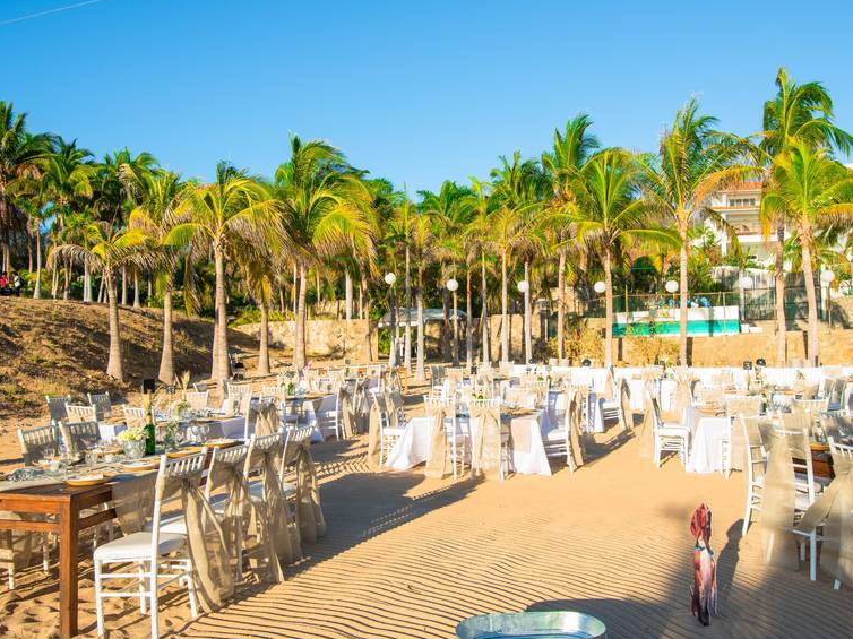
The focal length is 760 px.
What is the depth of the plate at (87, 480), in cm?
489.8
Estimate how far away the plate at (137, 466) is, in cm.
548.4
